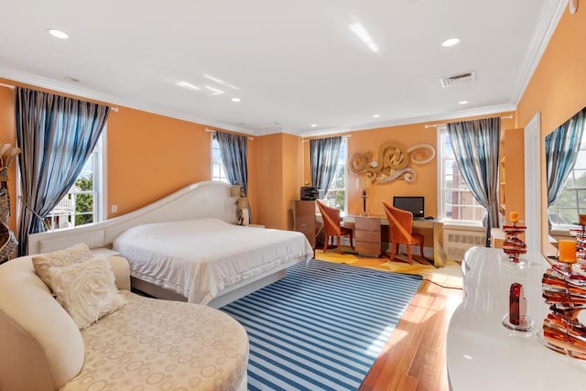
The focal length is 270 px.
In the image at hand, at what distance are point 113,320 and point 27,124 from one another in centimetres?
260

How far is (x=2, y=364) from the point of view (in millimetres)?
1377

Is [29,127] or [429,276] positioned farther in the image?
[429,276]

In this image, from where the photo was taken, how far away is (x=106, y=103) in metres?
3.64

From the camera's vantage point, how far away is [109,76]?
3.02 m

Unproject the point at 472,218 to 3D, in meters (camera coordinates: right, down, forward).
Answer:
(3.05, 0.39, 4.69)

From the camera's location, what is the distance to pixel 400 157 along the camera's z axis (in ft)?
16.9

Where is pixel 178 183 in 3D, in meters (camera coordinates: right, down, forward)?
(-1.88, -0.19, 4.49)

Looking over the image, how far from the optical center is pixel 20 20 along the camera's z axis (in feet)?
6.71

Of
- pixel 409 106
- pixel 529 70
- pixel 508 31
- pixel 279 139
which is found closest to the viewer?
pixel 508 31

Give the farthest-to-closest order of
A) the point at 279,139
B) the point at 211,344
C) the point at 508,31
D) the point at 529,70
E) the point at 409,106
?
the point at 279,139
the point at 409,106
the point at 529,70
the point at 508,31
the point at 211,344

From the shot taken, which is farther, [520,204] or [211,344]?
[520,204]

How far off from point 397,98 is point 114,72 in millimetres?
3476

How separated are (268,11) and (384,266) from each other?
13.0ft

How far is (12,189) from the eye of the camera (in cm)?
292

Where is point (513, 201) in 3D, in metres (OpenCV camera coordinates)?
(2.56, 0.07, 3.20)

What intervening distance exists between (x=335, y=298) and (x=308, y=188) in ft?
9.51

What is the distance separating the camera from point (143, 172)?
4035 millimetres

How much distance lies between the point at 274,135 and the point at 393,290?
3764 millimetres

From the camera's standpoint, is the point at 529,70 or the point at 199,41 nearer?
the point at 199,41

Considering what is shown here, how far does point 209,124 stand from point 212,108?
792 millimetres

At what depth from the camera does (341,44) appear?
7.88ft

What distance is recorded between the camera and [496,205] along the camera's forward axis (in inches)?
169
